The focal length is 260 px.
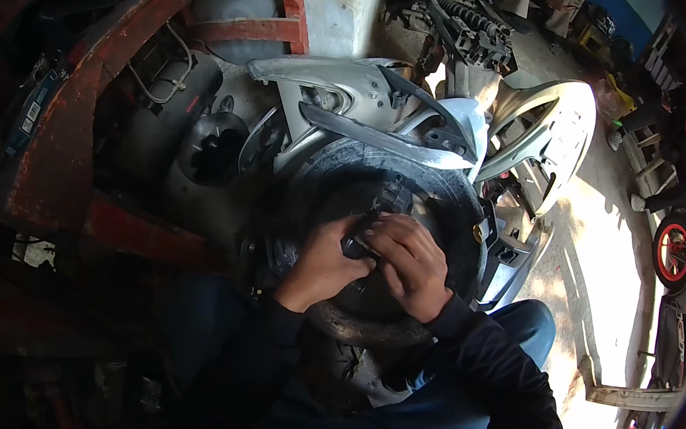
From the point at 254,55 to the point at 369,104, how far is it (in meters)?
0.534

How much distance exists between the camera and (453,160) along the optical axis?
53.0 centimetres

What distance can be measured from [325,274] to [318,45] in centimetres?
84.3

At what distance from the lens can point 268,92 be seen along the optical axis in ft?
2.958

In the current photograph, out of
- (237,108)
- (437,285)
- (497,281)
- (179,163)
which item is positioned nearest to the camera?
(437,285)

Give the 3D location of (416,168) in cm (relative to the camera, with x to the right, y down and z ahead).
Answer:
(18.8, -11.5, 63.7)

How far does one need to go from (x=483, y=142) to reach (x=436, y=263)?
1.791 feet

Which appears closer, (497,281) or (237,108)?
(497,281)

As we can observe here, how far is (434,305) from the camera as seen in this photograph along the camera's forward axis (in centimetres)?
27.9

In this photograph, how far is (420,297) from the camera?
264 millimetres

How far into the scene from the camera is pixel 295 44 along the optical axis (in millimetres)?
721

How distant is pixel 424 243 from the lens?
0.263 meters

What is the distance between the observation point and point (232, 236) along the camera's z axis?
724 millimetres

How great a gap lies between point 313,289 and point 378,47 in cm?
111.6

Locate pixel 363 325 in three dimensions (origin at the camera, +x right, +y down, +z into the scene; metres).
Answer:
(0.049, 0.244, 0.536)

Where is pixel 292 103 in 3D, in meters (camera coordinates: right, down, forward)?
(-0.122, -0.277, 0.601)

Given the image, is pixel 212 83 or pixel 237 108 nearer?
pixel 212 83

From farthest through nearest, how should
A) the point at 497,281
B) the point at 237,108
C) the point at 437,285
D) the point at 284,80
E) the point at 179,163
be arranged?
the point at 237,108 > the point at 179,163 > the point at 497,281 > the point at 284,80 > the point at 437,285

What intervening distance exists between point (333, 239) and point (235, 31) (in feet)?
2.738

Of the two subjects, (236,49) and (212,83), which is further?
(236,49)

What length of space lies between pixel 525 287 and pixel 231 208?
1044mm

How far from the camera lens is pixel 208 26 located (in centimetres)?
64.5

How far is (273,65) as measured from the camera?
0.586m
